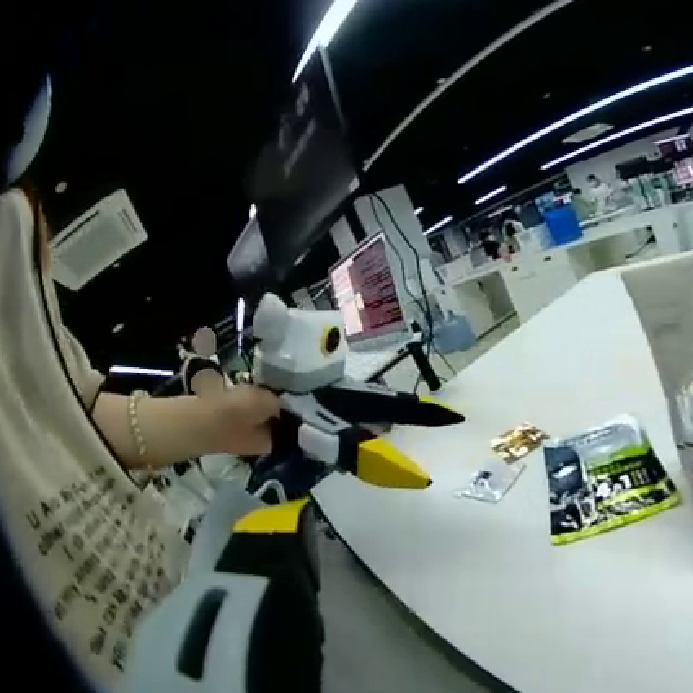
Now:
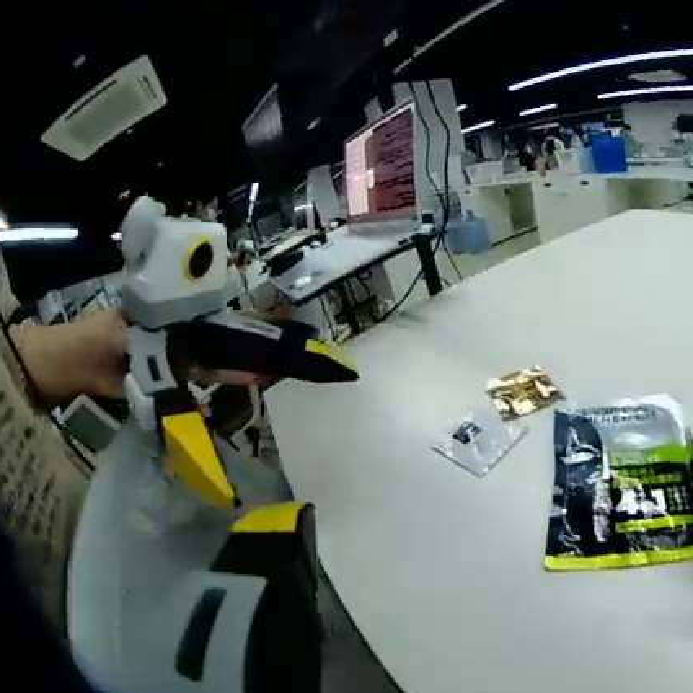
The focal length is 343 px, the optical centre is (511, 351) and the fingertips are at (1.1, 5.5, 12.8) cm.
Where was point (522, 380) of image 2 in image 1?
[517, 434]
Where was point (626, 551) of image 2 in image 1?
[607, 519]
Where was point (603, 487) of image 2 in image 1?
[584, 485]
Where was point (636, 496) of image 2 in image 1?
[608, 484]
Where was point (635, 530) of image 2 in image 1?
[610, 505]
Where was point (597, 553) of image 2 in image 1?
[586, 526]
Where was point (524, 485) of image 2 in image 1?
[528, 499]
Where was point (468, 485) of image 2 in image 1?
[488, 510]
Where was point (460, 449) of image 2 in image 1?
[478, 489]
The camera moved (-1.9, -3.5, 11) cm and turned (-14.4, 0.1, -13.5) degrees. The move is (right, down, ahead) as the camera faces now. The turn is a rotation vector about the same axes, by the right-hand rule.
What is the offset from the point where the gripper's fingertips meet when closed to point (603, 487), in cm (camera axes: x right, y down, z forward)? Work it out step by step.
Match in image 1: (584, 485)
Lens distortion: small
Without the rotation = (584, 485) rotated by (14.4, -0.1, 13.5) degrees = (557, 405)
Parallax in y = 405 - 487 = -82 px
Pixels from centre = 405 - 351 = 54 px
Depth = (focal length · move down - pixels from centre · move ahead) / parallax = (343 · (-3.5) - 54 · 11) / (-82) = (-1200.5 - 594) / (-82) = -1794.5 / (-82) = 21.9 cm
Right of the camera ≈ 6.4 cm
Down from the camera ≈ 9.5 cm
Offset = (right, down, depth) - fingertips = (6.4, 9.5, 21.9) - (1.1, 5.5, 12.8) = (5.3, 4.0, 9.1) cm
Would the fingertips close on that exact spot? no
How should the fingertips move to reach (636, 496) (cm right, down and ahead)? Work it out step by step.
Match in image 1: (608, 484)
Lens distortion: noticeable, but triangulation still works here
Without the rotation = (608, 484) rotated by (14.4, -0.1, 13.5) degrees = (579, 410)
Parallax in y = 410 - 496 = -86 px
Pixels from centre = 410 - 351 = 59 px
Depth = (focal length · move down - pixels from centre · move ahead) / parallax = (343 · (-3.5) - 59 · 11) / (-86) = (-1200.5 - 649) / (-86) = -1849.5 / (-86) = 21.5 cm
Right of the camera ≈ 8.9 cm
Down from the camera ≈ 10.3 cm
Offset = (right, down, depth) - fingertips = (8.9, 10.3, 21.5) - (1.1, 5.5, 12.8) = (7.8, 4.8, 8.7) cm
Would the fingertips close on that exact spot? no
